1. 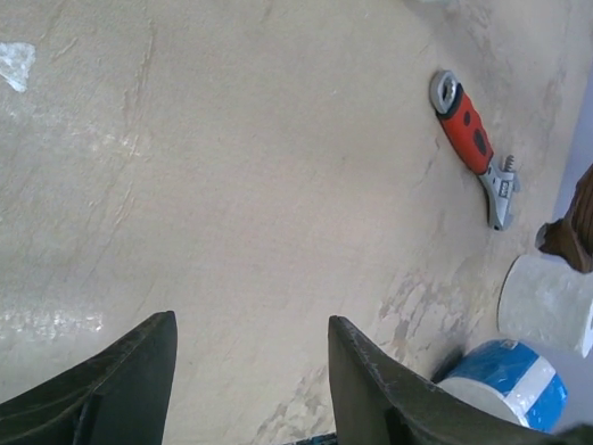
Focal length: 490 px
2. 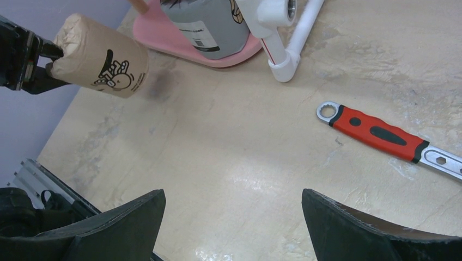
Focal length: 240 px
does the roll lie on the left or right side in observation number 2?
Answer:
Left.
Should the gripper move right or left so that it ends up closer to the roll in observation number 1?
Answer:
Right.
